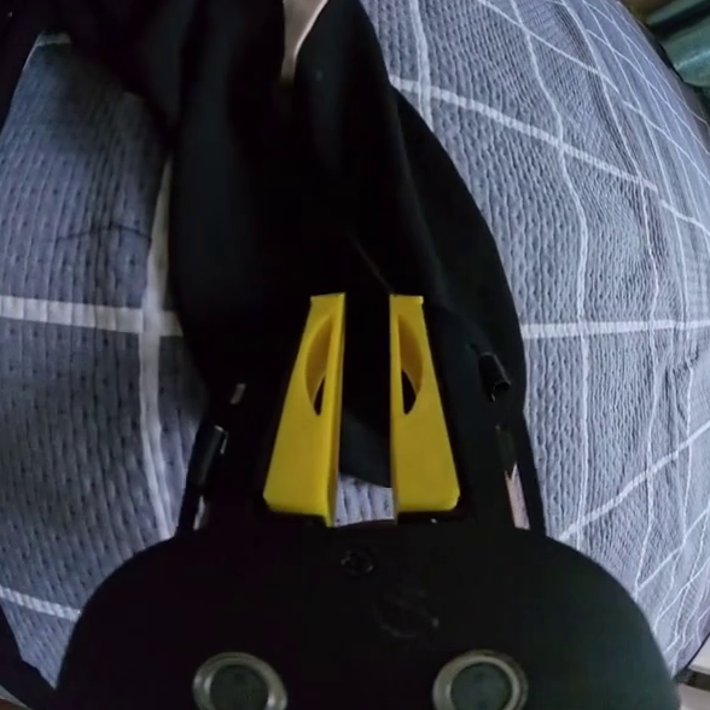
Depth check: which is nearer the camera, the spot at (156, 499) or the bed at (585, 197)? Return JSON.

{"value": "spot at (156, 499)"}

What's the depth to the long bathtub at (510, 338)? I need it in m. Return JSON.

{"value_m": null}

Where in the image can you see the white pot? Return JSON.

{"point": null}

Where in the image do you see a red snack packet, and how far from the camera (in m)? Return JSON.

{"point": null, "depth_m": null}

